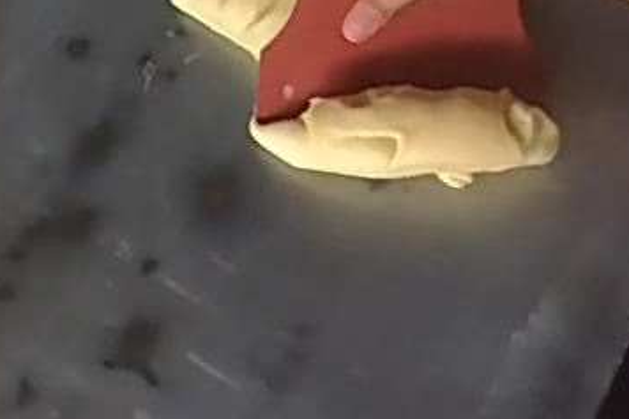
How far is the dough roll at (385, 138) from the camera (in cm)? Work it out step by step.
Edges: (249, 132), (560, 140)
Physical span ~ 18.0 cm
Apparent span = sqrt((560 - 249)**2 + (140 - 132)**2) = 311 px
Focal length ~ 1060 px
Depth = focal length * physical span / apparent span = 1060 * 18.0 / 311 = 61.4 cm
